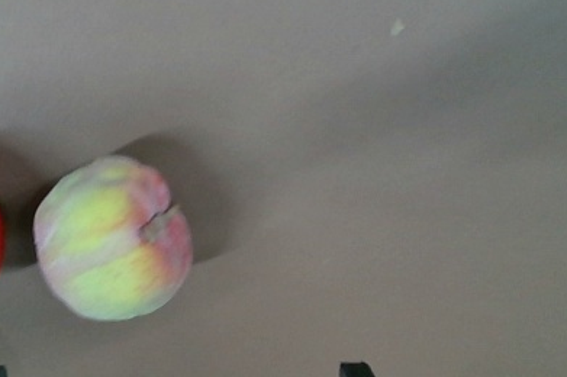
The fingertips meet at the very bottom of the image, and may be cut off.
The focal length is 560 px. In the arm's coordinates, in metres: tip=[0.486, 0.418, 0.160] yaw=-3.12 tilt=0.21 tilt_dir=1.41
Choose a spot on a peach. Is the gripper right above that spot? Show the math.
Peach: at (113, 241)
Where the gripper would land: (200, 189)
Error right in the image ≈ -0.034 m
Error up in the image ≈ 0.003 m
Image right, in the arm's axes = (cos(yaw), sin(yaw)) = (cos(-3.12), sin(-3.12)) = (-1.000, -0.022)
Image up, in the arm's axes = (-sin(yaw), cos(yaw)) = (0.022, -1.000)
Move = error right * image right + error up * image up = -0.034 * (-1.000, -0.022) + 0.003 * (0.022, -1.000) = (0.034, -0.002) m
Target = tip + move = (0.486, 0.418) + (0.034, -0.002) = (0.520, 0.416) m
Length of the move = sqrt(0.034^2 + (-0.002)^2) = 0.034 m
Lined up (within 0.02 m)? 0.034 >= 0.02, so no
